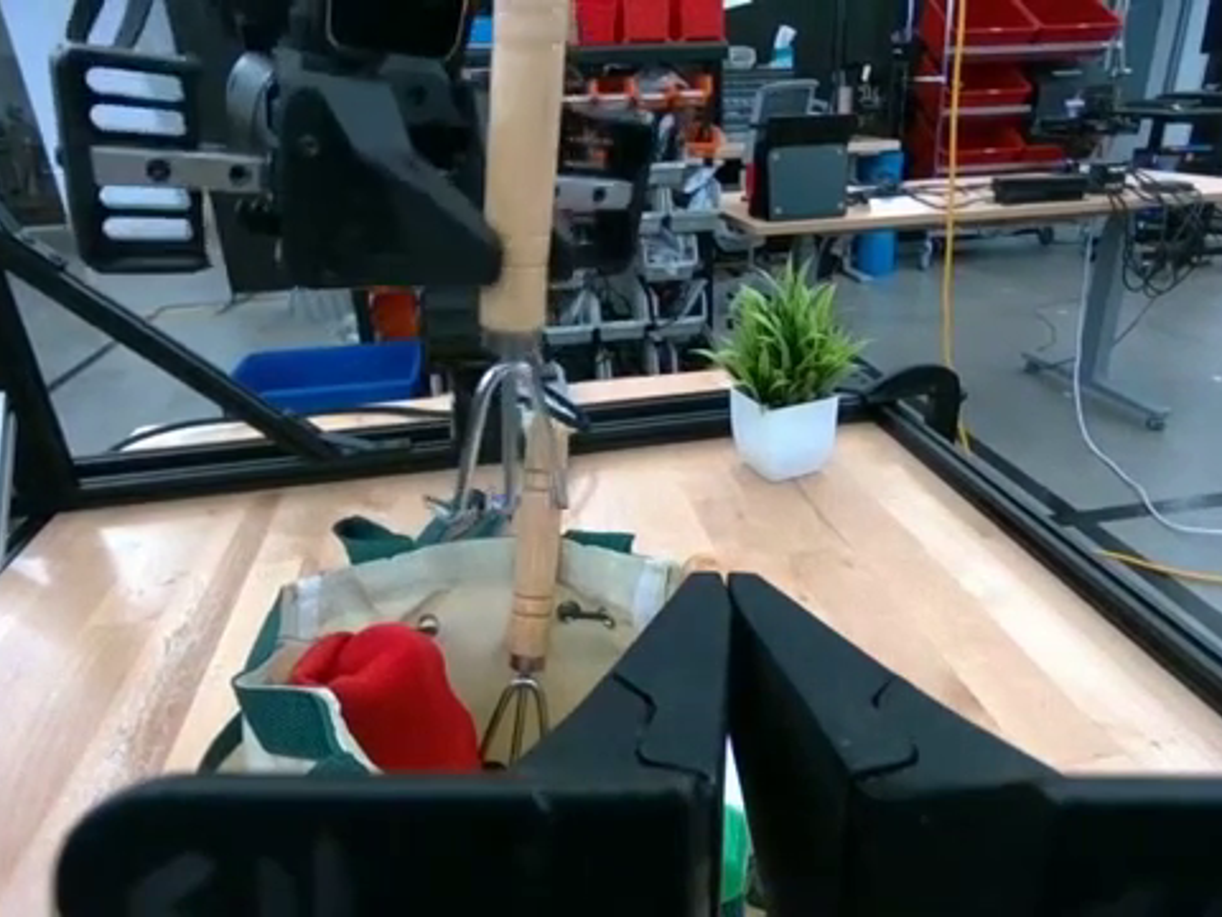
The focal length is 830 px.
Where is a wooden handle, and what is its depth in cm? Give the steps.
Position in the image: (523, 179)
Edges: (488, 164), (556, 168)
Size in the image = √((556 − 488)² + (168 − 164)²) = 68 px
Real size ≈ 1.7 cm
Distance from the camera = focal length × real size ÷ size in the image = 830 × 1.7 ÷ 68 = 20.8 cm
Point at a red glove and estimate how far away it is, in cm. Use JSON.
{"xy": [383, 666], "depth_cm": 27.6}
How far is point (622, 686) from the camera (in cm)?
7.3
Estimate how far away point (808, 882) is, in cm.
6.9
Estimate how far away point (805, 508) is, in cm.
64.1
